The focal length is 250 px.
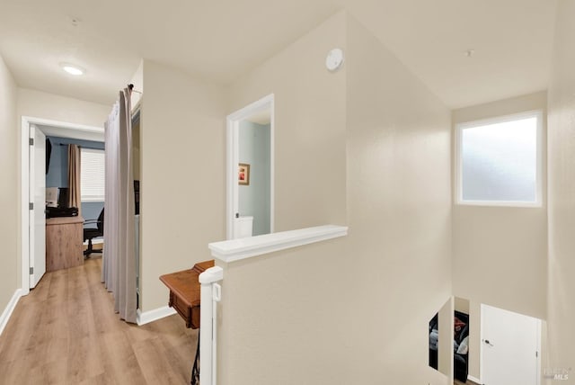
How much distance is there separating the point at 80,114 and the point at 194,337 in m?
3.33

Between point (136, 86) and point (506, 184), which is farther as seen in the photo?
point (506, 184)

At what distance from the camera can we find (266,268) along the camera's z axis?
120 centimetres

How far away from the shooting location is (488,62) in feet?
7.89

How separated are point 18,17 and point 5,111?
1201mm

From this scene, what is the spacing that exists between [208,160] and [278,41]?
4.63 ft

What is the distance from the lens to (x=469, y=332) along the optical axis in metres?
4.36

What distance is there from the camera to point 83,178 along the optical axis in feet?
17.7

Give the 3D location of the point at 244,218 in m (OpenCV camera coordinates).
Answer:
(-0.69, 0.41, 3.95)

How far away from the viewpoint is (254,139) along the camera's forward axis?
14.8 ft

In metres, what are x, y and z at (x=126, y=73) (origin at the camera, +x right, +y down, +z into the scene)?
(-1.73, -1.28, 2.64)

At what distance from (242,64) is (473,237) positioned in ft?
12.5

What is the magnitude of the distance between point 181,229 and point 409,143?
2.54 m

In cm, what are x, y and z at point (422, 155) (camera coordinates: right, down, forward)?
(156, -43, 284)

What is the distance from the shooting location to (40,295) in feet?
9.79

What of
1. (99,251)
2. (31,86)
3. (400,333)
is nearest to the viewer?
(400,333)

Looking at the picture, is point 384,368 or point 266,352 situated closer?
point 266,352

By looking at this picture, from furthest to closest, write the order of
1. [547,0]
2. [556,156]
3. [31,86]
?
[31,86] → [556,156] → [547,0]

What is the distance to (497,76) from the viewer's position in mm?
2686

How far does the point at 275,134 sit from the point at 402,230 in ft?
5.12

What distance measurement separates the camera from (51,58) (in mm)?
2365

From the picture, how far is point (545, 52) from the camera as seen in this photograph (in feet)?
7.22

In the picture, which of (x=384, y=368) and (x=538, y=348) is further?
(x=538, y=348)
